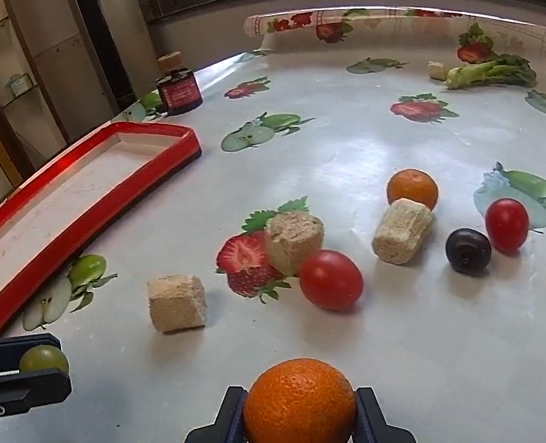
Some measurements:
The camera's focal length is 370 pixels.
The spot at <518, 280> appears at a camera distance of 182 mm.
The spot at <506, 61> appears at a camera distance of 410 mm.
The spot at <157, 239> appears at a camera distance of 287 mm.
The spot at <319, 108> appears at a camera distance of 418 mm.
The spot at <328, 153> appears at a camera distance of 328 mm.
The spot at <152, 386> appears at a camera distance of 182 mm.
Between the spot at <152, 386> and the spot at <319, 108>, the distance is 345 mm.
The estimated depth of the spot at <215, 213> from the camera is 294 mm.
